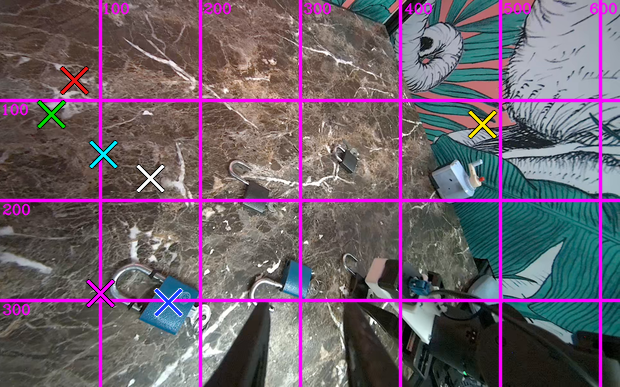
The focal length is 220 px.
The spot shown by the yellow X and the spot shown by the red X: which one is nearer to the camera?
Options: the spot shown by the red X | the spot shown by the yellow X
the spot shown by the red X
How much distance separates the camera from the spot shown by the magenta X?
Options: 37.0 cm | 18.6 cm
18.6 cm
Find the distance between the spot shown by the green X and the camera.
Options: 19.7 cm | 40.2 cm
19.7 cm
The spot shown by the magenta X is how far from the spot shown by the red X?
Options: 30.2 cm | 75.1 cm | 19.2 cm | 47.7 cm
19.2 cm
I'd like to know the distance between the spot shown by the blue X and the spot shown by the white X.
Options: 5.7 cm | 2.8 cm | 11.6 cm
11.6 cm
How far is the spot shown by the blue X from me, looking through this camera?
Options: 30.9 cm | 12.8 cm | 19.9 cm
19.9 cm
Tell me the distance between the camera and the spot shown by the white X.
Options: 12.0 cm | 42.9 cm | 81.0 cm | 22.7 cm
22.7 cm
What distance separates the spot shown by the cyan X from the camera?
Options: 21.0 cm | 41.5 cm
21.0 cm
